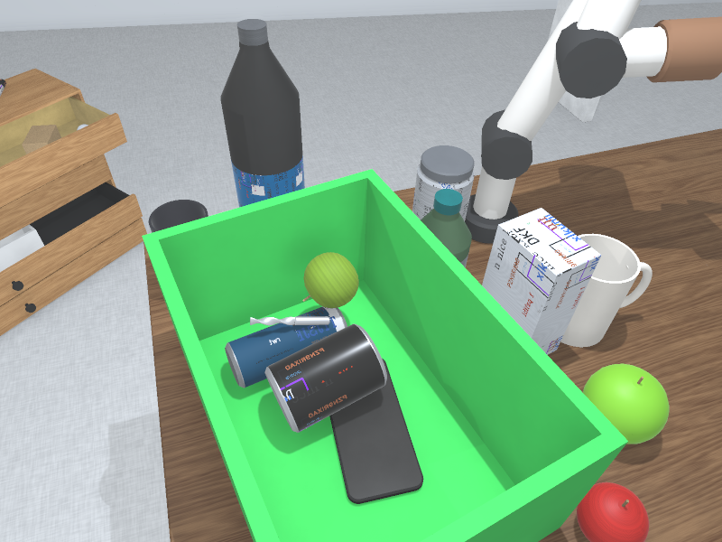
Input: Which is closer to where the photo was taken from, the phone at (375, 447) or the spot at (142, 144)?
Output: phone at (375, 447)
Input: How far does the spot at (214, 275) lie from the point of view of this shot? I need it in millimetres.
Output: 589
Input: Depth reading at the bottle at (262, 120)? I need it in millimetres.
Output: 578
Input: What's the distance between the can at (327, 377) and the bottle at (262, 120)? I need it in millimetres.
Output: 282
